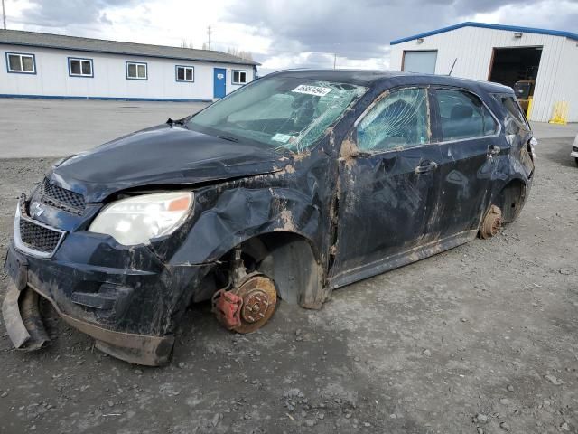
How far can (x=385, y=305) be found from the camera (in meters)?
3.64

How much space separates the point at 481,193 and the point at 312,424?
301cm

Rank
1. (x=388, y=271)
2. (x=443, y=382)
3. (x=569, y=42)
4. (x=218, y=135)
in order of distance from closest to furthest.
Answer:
(x=443, y=382) < (x=218, y=135) < (x=388, y=271) < (x=569, y=42)

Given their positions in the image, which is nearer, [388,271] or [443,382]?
[443,382]

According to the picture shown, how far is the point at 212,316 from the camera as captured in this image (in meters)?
3.28

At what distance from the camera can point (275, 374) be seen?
272 cm

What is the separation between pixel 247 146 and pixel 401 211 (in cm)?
135

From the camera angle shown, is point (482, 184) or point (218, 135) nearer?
point (218, 135)

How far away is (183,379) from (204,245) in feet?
2.68

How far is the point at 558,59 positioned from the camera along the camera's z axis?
23.3 meters

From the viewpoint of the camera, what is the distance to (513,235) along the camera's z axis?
18.2 feet

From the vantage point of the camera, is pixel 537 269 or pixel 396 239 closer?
pixel 396 239

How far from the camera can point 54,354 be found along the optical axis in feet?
9.12

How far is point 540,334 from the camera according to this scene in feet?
11.0

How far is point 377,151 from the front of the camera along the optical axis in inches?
131

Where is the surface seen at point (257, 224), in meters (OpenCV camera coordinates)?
(-0.18, 0.04, 2.66)

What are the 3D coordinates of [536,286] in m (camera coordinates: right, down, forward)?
(2.26, 0.63, 4.18)

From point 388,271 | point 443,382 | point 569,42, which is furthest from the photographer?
point 569,42

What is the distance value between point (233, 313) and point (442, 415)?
131 centimetres

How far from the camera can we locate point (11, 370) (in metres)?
2.64

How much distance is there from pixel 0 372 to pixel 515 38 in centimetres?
2748

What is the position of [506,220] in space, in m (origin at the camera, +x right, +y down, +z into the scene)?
(2.58, 0.04, 5.43)

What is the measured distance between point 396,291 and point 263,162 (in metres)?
1.82
